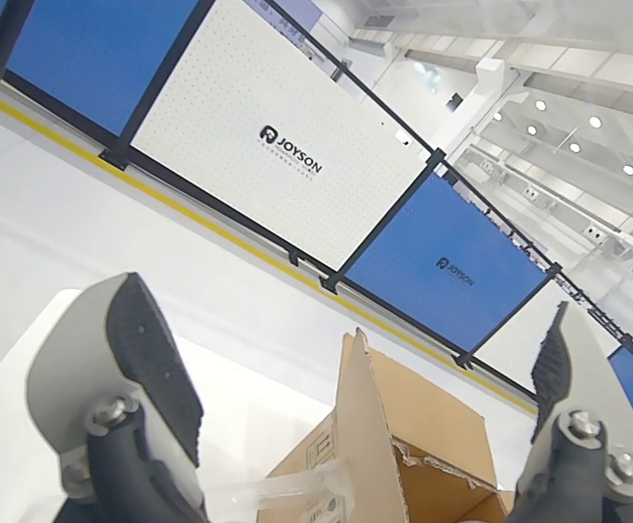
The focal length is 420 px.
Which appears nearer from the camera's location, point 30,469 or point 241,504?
point 30,469

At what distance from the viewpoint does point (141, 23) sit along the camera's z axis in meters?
2.070

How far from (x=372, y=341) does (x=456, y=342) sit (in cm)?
103.4

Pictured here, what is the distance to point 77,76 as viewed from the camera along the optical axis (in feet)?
7.047

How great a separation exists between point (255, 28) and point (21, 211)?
135.5 cm

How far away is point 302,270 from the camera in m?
2.905

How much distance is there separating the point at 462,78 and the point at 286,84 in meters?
5.574

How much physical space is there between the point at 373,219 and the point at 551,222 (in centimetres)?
554.2

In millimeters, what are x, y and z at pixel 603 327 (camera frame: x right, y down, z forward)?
(2633, 603, 3542)

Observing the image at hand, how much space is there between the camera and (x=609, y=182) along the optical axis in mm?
7058

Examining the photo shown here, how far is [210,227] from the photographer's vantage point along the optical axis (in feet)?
8.214

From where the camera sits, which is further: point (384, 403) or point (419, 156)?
point (419, 156)

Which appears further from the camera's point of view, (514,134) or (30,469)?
(514,134)

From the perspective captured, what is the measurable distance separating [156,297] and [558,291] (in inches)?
119.81

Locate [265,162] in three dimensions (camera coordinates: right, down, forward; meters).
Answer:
(-0.288, -0.568, 2.472)

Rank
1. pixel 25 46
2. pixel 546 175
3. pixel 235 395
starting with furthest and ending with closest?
pixel 546 175 > pixel 25 46 > pixel 235 395

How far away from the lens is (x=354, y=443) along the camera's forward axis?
14.12 inches

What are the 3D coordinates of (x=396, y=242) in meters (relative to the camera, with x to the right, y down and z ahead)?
(0.552, -0.132, 2.841)

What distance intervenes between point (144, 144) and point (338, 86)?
1099 mm

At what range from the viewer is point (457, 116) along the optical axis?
21.470 ft

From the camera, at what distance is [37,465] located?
395 millimetres

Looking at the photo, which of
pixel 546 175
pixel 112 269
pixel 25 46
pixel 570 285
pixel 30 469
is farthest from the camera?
pixel 546 175

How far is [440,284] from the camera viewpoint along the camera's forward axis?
10.070ft
